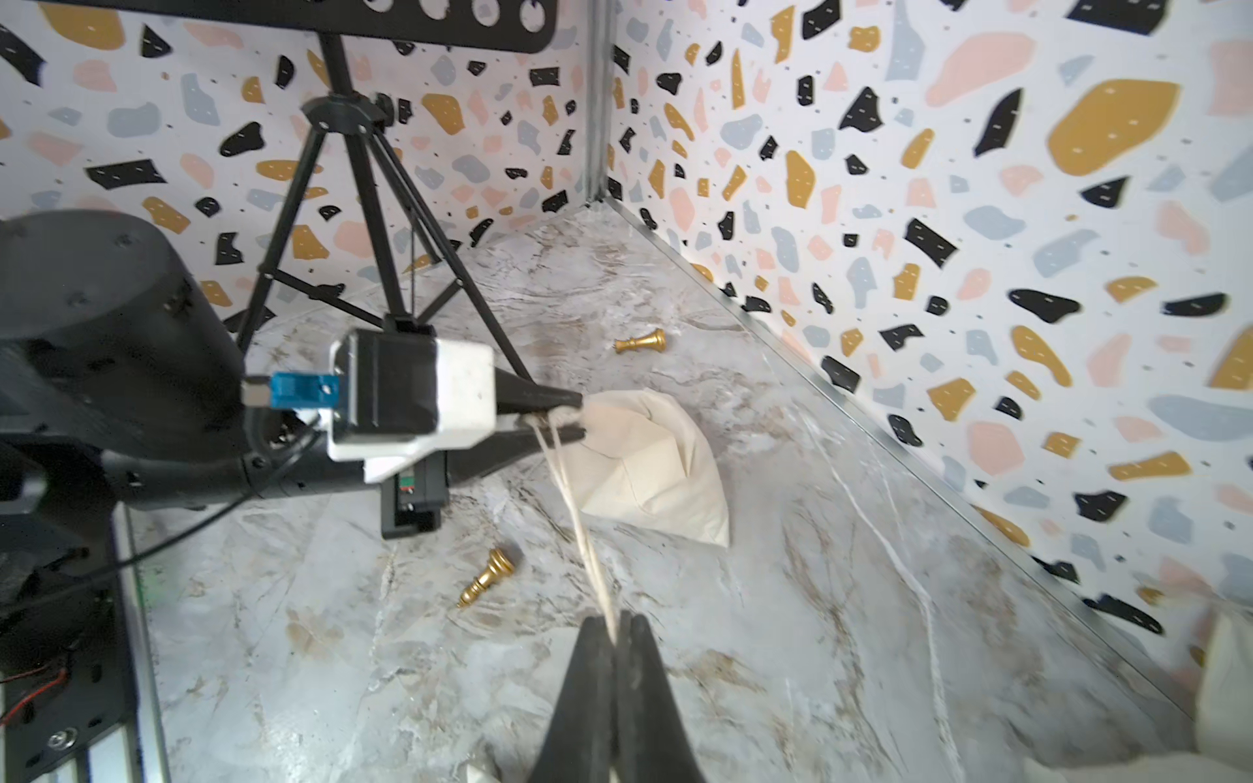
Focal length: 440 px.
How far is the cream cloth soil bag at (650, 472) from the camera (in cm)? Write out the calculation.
True size ≈ 14.0 cm
Edges: (638, 526), (669, 396)
Size in the image = √((669 - 638)² + (526 - 396)²) = 134 px
Depth = focal length · true size / size in the image = 440 · 14.0 / 134 = 46.0 cm
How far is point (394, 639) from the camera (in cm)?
38.5
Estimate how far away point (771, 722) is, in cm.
37.2
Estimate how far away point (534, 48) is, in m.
0.415
